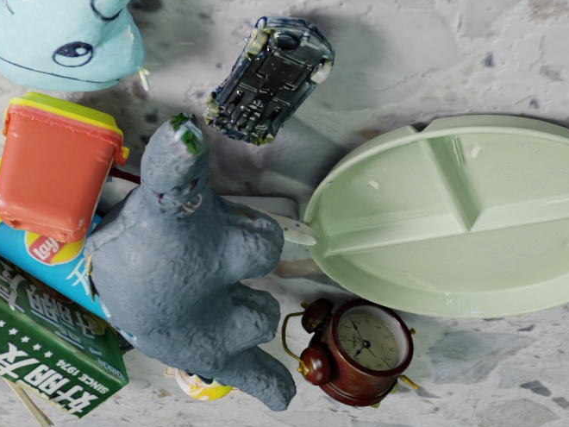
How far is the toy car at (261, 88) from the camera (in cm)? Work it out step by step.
Edges: (309, 21), (234, 139)
True span ≈ 8.2 cm
Span in pixels = √((309 - 234)² + (139 - 21)²) = 140 px
Focal length ≈ 790 px
Distance from the camera = focal length · true span / span in pixels = 790 · 8.2 / 140 = 46.3 cm
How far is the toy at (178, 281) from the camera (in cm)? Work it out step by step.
Edges: (129, 192), (293, 399)
True span ≈ 18.6 cm
Span in pixels = √((293 - 129)² + (399 - 192)²) = 264 px
Distance from the camera = focal length · true span / span in pixels = 790 · 18.6 / 264 = 55.7 cm
